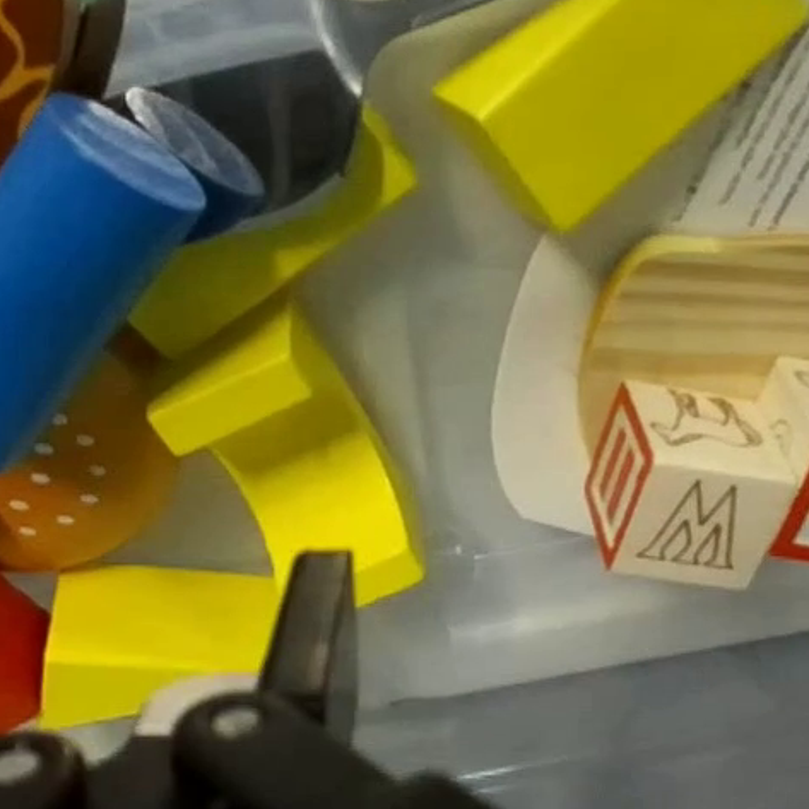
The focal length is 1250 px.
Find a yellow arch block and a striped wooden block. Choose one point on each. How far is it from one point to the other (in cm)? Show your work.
Yellow arch block: pixel (224, 272), depth ≈ 23.0 cm
Striped wooden block: pixel (719, 303), depth ≈ 25.2 cm
Gap in the image plane ≈ 9.5 cm
Depth gap = 25.2 − 23.0 = 2.2 cm
Distance = √(gap in the image plane² + depth gap²) = √(9.5² + 2.2²) = 9.8 cm
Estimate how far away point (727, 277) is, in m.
0.249
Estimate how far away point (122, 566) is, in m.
0.278
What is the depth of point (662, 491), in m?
0.240
